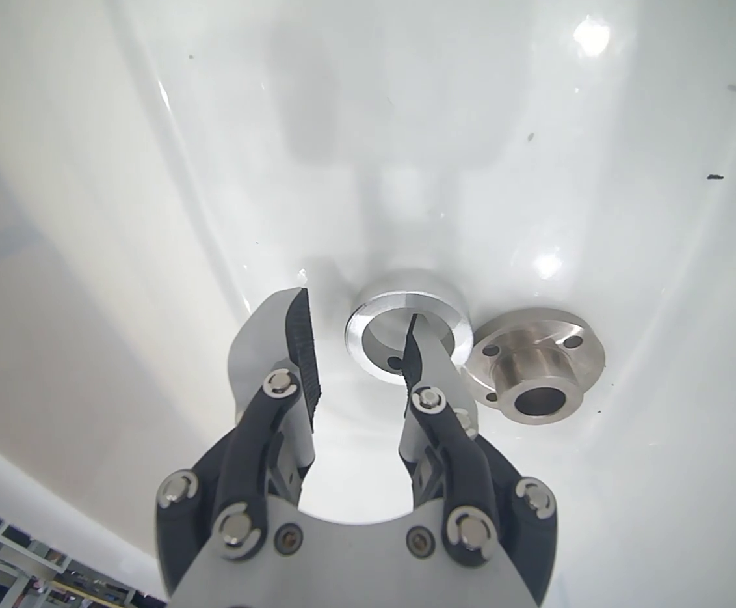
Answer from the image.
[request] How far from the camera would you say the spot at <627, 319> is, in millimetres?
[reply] Close to 121 mm.
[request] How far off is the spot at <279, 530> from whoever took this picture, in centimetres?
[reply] Around 5.6 cm.
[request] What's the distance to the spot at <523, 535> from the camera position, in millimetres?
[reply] It's about 63 mm away.
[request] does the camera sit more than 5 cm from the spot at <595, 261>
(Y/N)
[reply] Y.
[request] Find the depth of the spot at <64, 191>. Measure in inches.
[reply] It's about 4.8 in away.
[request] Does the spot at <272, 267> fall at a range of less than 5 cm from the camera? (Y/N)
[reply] N.
